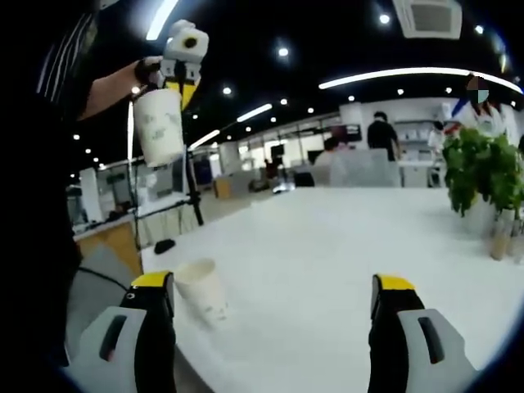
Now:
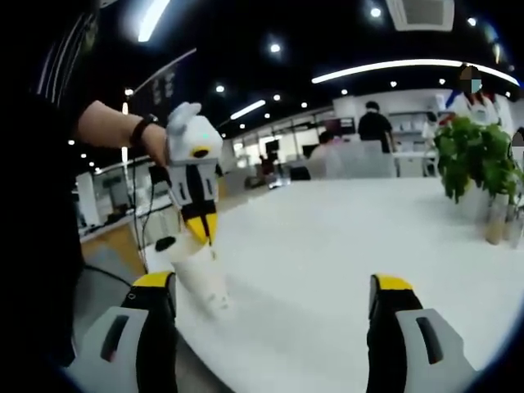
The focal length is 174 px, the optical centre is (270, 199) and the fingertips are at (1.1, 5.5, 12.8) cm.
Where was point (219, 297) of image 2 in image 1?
[216, 308]
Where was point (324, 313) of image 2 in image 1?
[324, 325]
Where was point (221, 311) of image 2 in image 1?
[219, 322]
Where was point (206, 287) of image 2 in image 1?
[204, 298]
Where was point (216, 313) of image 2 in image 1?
[214, 324]
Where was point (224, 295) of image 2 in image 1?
[222, 307]
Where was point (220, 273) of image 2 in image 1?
[219, 282]
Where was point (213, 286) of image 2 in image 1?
[210, 298]
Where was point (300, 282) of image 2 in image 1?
[301, 292]
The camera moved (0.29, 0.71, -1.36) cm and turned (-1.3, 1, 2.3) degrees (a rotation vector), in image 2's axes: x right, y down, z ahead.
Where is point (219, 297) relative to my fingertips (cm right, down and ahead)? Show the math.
In image 1: (216, 308)
Lens distortion: too large to triangulate
Estimated depth: about 22.7 cm
Right of the camera: about -7.9 cm
Down from the camera: about 15.0 cm
From the fingertips = (right, down, depth) - fingertips = (-7.9, 15.0, 22.7) - (1.1, 5.5, 12.8) = (-9.0, 9.5, 9.9) cm
Between the fingers? no
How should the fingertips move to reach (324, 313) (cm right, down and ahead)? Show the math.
In image 1: (324, 325)
Lens distortion: too large to triangulate
Estimated depth: about 21.2 cm
Right of the camera: about 8.1 cm
Down from the camera: about 17.1 cm
From the fingertips = (right, down, depth) - fingertips = (8.1, 17.1, 21.2) - (1.1, 5.5, 12.8) = (7.0, 11.6, 8.4) cm
Between the fingers? no
